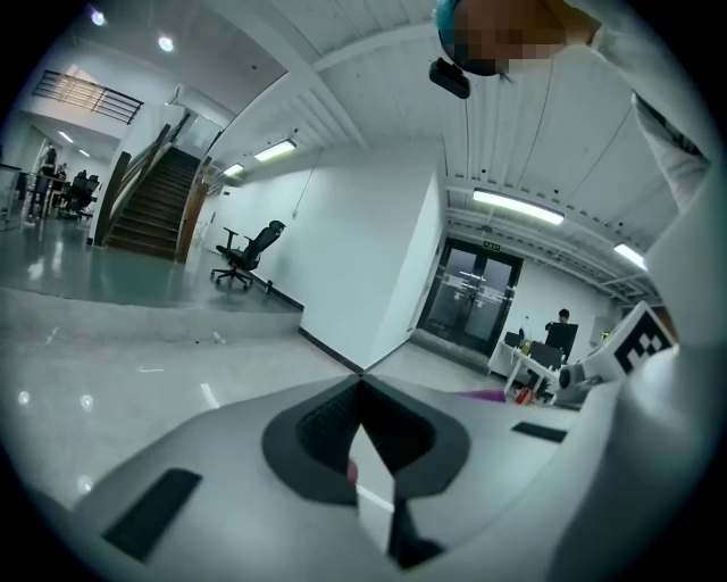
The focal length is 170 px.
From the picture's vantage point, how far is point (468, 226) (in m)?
3.241

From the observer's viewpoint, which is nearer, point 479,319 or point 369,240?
point 369,240

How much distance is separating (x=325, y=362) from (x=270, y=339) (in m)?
0.651

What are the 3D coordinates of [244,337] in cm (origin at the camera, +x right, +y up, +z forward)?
(-117.5, -46.6, 151.0)

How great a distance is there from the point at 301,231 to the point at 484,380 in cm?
402.6

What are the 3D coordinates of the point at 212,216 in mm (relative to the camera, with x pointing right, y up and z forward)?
(-4672, 2355, 4152)

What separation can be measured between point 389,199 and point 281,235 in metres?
1.793

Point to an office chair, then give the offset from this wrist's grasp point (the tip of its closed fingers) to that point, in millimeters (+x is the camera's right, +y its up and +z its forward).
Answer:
(245, 252), offset (-1554, 566, 1914)

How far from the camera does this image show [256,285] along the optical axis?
2477mm

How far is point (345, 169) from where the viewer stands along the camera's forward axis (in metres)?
2.082

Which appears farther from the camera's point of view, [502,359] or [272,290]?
[502,359]

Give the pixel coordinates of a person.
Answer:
(563,315)

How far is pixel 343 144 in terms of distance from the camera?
218.5 cm

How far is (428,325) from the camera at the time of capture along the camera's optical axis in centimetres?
381.4

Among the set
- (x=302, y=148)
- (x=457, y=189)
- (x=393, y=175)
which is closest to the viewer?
(x=393, y=175)

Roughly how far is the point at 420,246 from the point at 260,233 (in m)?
2.020

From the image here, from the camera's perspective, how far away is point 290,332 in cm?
203.3

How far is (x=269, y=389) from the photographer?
1049mm

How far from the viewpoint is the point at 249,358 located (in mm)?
1256
